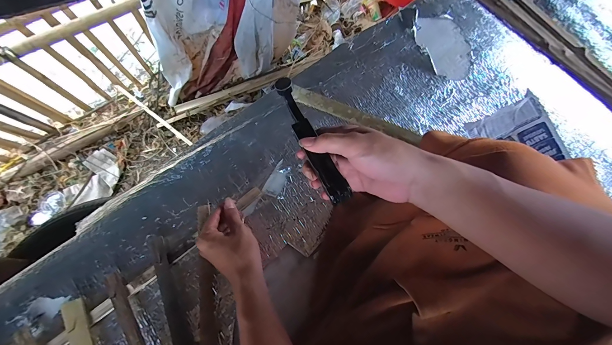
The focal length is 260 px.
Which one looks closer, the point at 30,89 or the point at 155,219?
the point at 155,219

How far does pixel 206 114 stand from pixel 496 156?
1.11 m

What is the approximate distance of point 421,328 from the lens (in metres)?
0.29

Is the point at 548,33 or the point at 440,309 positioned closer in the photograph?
the point at 440,309

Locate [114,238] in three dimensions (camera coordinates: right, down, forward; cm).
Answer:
(-31.2, 10.7, 42.5)

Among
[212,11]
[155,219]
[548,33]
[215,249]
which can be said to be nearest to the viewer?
[215,249]

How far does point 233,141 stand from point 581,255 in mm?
462

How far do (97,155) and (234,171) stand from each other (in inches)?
38.96

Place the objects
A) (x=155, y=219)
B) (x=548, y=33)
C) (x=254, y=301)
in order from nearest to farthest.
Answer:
(x=254, y=301) < (x=155, y=219) < (x=548, y=33)

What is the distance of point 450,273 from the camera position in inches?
11.38

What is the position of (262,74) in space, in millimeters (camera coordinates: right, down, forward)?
(-190, -433, 1149)

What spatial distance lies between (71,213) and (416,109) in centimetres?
83.0

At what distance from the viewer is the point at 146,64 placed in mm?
1150

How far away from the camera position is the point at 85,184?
42.78 inches

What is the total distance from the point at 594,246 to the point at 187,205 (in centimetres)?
49.6

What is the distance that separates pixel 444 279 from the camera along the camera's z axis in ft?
0.94

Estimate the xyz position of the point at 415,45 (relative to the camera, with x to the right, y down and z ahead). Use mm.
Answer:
(224, -261, 536)

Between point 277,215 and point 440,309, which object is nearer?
point 440,309

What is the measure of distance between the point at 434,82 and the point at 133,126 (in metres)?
1.20

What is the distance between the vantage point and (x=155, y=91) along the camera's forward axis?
113.8 centimetres

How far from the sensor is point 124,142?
1.14m

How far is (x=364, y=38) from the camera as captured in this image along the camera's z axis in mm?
549

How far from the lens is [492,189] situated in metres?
0.24
